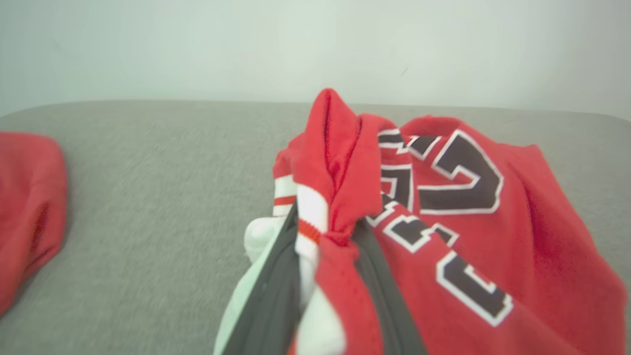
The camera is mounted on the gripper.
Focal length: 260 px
[request] Say the depth of the spot at pixel (81,94).
Options: 46.1 cm | 26.1 cm
[reply] 46.1 cm
[request] Is the spot at pixel (161,232) or the spot at pixel (79,336) the nearer one?
Options: the spot at pixel (79,336) | the spot at pixel (161,232)
[reply] the spot at pixel (79,336)
[request] So how far away from us is the spot at pixel (122,262) in this picture?
Options: 15.7 cm | 10.4 cm
[reply] 15.7 cm
[request] How far is the spot at pixel (126,290) to the spot at pixel (81,94)?
Options: 86.2 cm | 49.7 cm
[reply] 49.7 cm
[request] Which is closer: the spot at pixel (456,25), the spot at pixel (126,290)?
Options: the spot at pixel (456,25) | the spot at pixel (126,290)
[reply] the spot at pixel (126,290)
